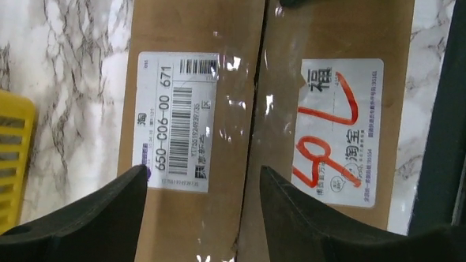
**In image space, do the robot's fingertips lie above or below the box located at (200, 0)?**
below

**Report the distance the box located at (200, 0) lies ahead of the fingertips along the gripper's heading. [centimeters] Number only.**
8.0

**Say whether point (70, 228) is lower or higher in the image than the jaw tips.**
lower

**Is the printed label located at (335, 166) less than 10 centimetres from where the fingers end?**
yes

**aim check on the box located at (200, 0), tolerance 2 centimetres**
no

